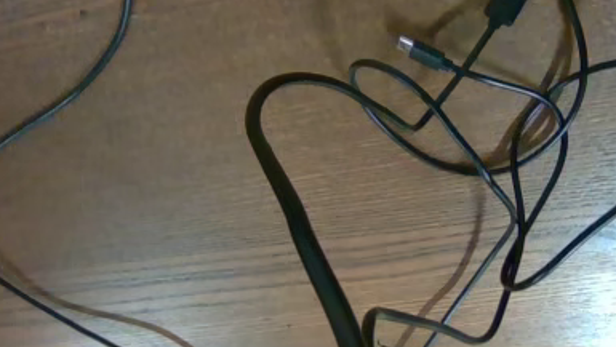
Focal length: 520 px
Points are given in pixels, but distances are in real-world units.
Q1. How far off is pixel column 255, row 160 from pixel column 287, row 269?
A1. 6.9 centimeters

Q2. For this image, is the camera closer to pixel column 356, row 149 or not, when compared with pixel column 237, row 298? Answer yes or no.
A2. Yes

Q3. i need the depth for pixel column 255, row 160
A3. 29.5 centimeters

Q4. How far is pixel column 117, row 200 from me, looking through this camera?
A4. 32.3 centimeters

Q5. What's the range from the camera to pixel column 287, row 269?
A5. 31.4 centimeters

Q6. Say how far pixel column 191, row 135 is from pixel column 356, row 149.
A6. 9.2 centimeters

Q7. What's the range from the camera to pixel column 191, row 135?
A7. 29.9 centimeters

